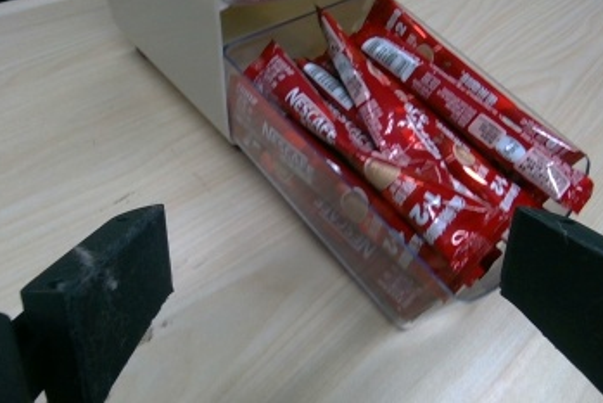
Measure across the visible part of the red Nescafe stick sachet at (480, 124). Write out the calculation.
True size ≈ 15.3 cm
Endpoints: (356, 33), (586, 202)
Size in the image = √((586 - 356)² + (202 - 33)²) = 285 px
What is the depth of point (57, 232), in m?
0.207
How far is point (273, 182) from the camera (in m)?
0.215
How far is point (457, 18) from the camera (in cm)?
38.6
